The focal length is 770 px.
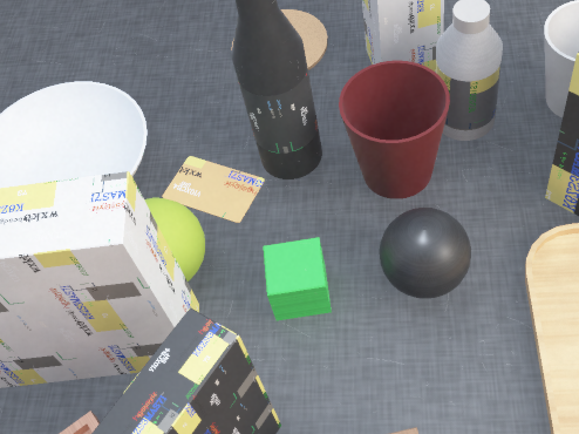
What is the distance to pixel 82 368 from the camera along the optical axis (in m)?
0.627

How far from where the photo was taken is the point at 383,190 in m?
0.690

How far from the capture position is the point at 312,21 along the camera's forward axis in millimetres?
841

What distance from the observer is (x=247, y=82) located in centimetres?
63.1

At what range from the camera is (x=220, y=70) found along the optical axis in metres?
0.825

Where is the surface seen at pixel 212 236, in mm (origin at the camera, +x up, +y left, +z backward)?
(-18, 70, -706)

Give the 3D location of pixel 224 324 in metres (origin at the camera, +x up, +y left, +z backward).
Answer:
(-0.091, 0.055, -0.653)

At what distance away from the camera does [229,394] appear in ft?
1.592

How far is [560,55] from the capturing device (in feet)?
2.143

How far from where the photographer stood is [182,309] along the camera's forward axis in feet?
1.985

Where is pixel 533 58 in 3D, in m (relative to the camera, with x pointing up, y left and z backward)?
(0.160, -0.246, -0.770)

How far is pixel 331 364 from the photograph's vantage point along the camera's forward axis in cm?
61.8
